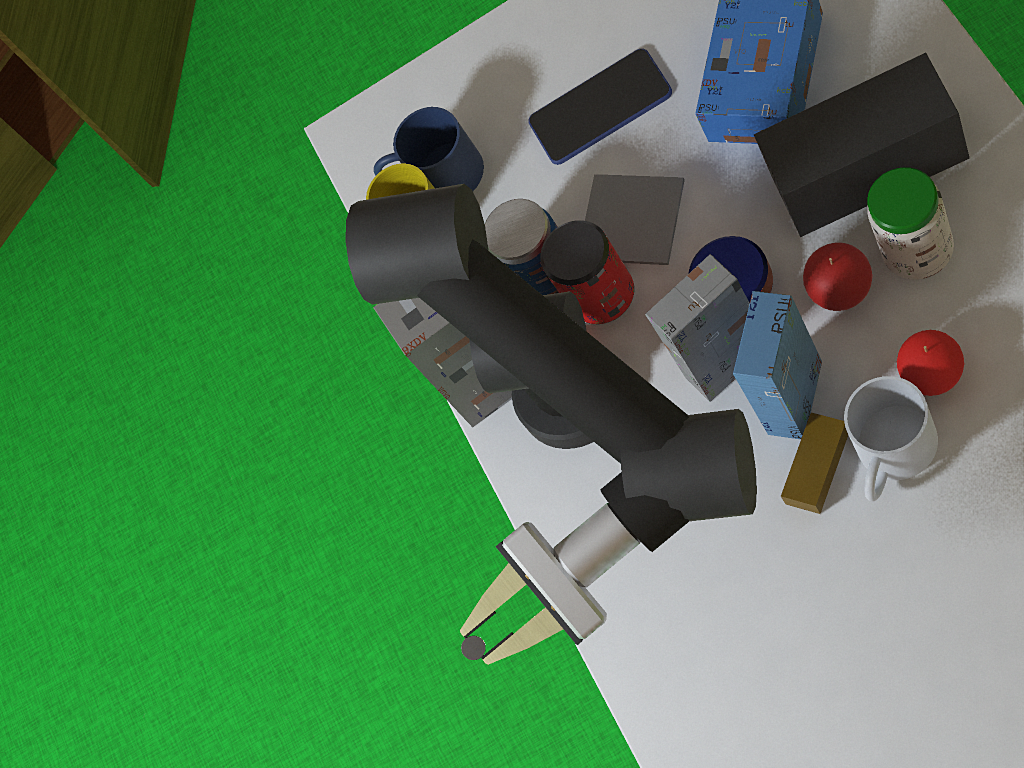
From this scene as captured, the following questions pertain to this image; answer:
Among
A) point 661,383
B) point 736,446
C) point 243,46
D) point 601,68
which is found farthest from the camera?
point 243,46

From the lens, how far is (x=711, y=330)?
6.556ft

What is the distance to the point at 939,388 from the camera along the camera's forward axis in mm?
1993

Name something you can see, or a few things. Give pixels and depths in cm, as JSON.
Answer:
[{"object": "box", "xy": [757, 66], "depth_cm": 216.3}, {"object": "mug", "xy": [890, 431], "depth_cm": 202.7}]

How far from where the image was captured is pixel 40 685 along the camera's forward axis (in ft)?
10.37

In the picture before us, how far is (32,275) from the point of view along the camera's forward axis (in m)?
3.47

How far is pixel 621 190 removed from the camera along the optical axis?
7.304ft

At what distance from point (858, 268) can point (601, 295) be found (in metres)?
0.27

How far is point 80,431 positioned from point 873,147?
169.1 centimetres

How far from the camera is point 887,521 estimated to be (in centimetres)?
199.7

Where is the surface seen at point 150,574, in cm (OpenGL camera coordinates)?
(-56.6, -29.8, -317.2)

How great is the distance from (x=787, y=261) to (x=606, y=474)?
29.6cm

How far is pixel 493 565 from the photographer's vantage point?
2994 millimetres

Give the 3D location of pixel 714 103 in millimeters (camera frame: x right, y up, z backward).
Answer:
(216, 299, -2162)

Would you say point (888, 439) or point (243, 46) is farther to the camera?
point (243, 46)

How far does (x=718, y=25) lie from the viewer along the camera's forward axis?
2198mm

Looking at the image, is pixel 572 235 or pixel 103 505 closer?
pixel 572 235

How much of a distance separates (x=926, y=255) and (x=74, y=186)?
74.83 inches
